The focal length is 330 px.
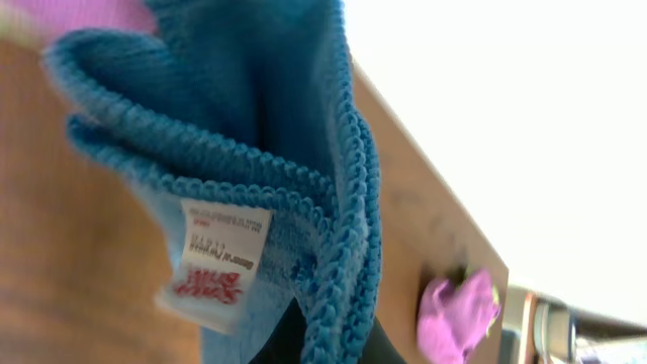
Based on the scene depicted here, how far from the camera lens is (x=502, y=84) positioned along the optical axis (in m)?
0.406

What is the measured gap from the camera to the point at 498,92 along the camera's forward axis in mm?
419

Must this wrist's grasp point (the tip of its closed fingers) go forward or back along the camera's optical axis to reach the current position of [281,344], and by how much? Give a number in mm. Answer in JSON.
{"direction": "back", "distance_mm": 35}

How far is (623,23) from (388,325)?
1.409 feet

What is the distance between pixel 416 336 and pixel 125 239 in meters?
0.459

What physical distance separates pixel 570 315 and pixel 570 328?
4.6 cm

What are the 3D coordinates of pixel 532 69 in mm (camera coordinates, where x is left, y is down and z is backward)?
(-239, -132, -377)

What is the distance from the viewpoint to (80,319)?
0.652 feet

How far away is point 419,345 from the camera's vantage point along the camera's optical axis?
20.47 inches

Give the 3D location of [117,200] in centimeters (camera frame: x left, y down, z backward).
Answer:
(13.6, 1.2, -21.3)

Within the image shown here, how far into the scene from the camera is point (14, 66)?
17.7 centimetres

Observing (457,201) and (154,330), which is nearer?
(154,330)

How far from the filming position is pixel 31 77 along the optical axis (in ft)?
0.597

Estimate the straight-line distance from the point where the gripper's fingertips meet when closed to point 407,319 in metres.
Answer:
0.460

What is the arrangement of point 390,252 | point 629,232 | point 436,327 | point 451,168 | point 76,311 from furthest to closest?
point 629,232 → point 451,168 → point 436,327 → point 390,252 → point 76,311

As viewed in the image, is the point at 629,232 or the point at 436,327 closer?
the point at 436,327

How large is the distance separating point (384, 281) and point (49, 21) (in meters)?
0.424

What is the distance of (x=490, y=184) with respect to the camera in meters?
0.610

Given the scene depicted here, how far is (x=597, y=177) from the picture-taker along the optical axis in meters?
0.515

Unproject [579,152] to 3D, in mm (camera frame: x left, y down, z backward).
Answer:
(-371, -45, -475)

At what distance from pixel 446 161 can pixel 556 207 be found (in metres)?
0.252

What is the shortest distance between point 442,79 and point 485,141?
0.478 ft

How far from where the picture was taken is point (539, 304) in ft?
3.995

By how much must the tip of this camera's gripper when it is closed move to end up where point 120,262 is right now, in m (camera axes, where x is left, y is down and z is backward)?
(0.134, 0.019, -0.120)

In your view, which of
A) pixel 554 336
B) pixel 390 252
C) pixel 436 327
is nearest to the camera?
pixel 390 252

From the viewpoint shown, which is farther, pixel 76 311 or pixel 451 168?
pixel 451 168

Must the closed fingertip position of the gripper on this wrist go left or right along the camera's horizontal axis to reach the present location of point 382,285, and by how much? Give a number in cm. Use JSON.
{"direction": "right", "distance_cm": 7.8}
